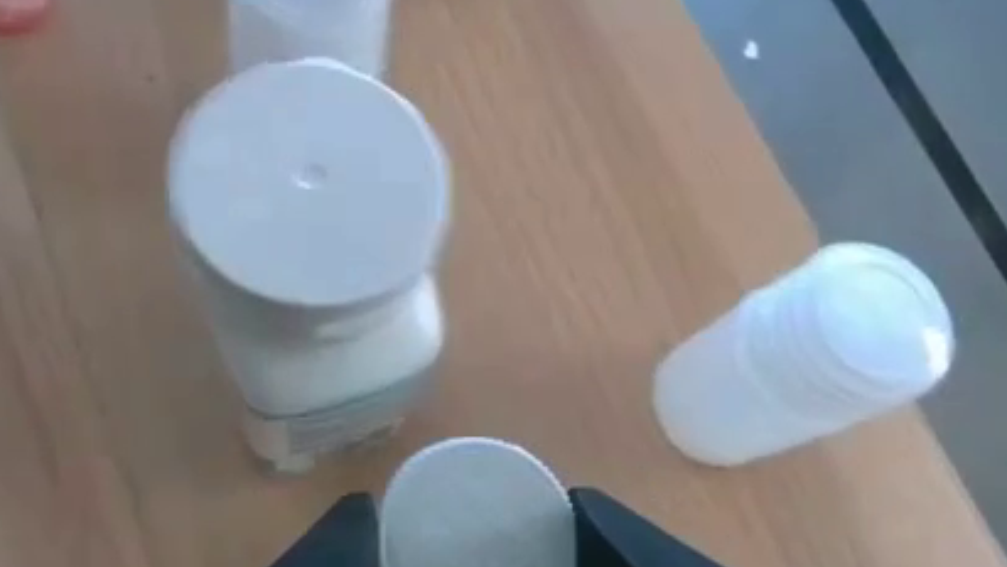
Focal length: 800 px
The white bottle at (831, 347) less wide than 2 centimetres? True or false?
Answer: false
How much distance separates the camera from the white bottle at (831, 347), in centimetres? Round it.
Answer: Maybe 14 centimetres.
